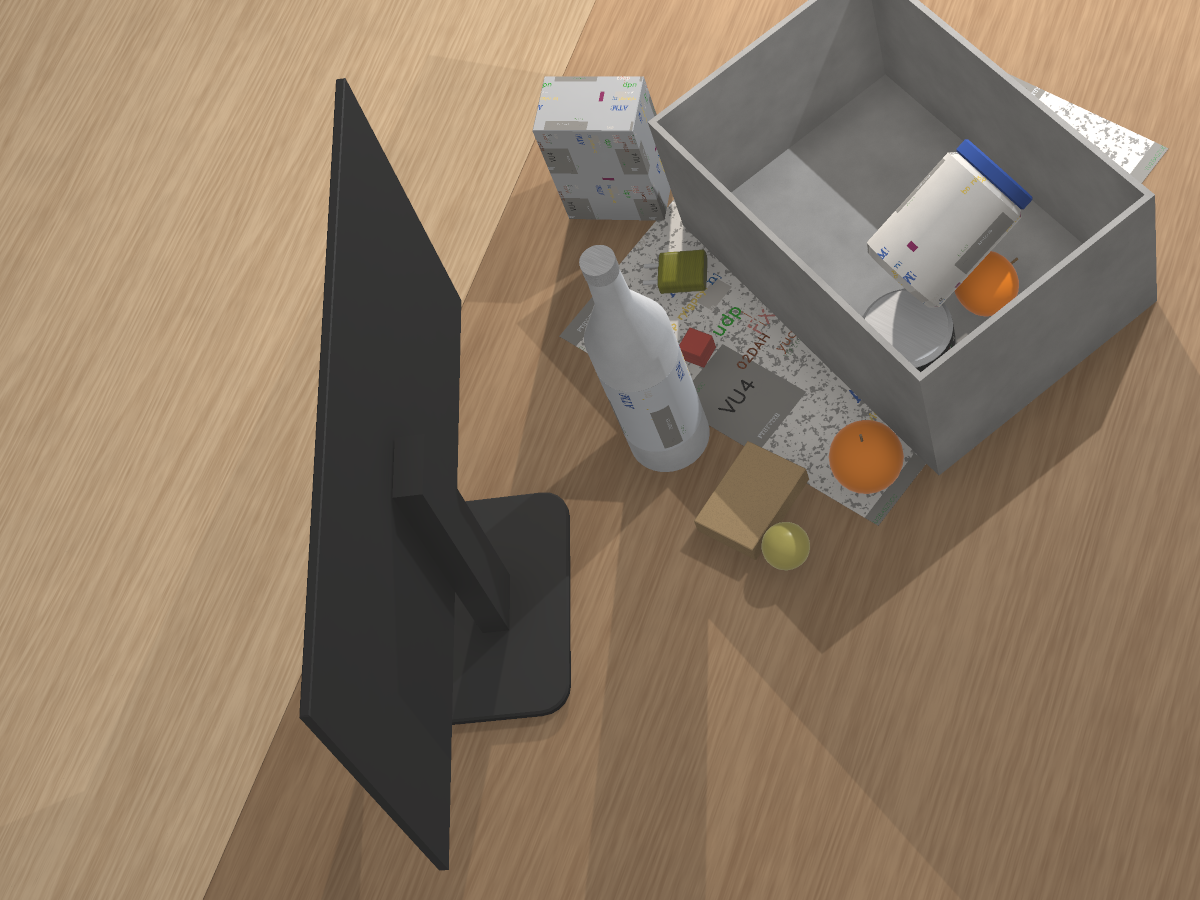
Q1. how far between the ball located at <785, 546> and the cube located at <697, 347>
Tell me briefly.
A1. Approximately 0.24m.

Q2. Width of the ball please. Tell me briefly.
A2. About 0.04m, judging by the image.

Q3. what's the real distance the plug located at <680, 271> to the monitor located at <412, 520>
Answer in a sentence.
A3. The distance is about 0.46m.

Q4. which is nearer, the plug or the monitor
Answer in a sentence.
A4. The nearer one is the monitor.

